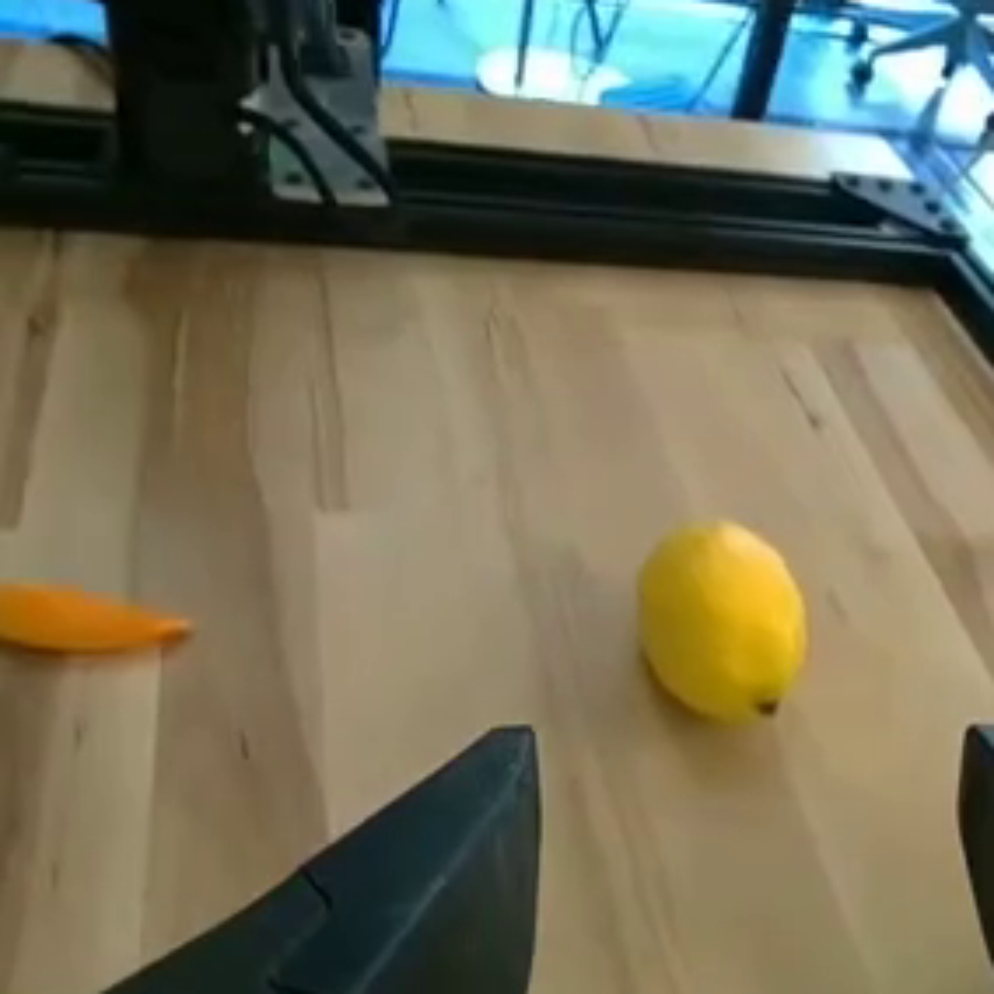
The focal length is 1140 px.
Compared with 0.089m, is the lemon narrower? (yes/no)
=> Yes
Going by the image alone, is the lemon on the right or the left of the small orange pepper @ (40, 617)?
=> Right
